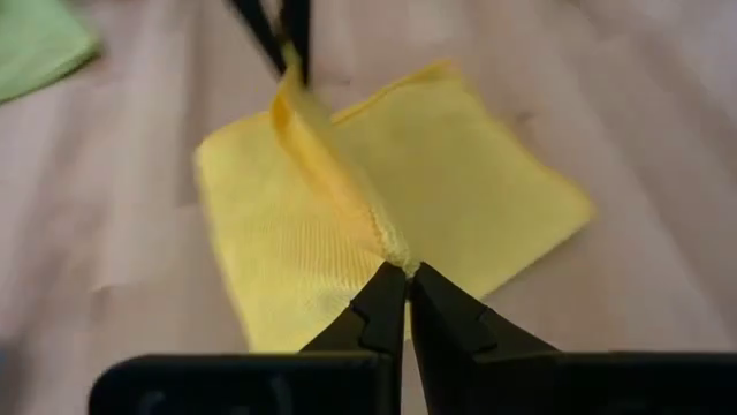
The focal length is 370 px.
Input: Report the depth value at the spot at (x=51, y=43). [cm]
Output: 31.5cm
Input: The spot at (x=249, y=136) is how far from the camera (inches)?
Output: 9.5in
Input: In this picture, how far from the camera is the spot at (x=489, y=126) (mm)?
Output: 226mm
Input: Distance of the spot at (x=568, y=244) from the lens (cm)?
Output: 18.8cm
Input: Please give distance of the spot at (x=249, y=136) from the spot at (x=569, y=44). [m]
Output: 0.221m
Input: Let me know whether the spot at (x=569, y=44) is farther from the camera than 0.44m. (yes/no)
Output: No
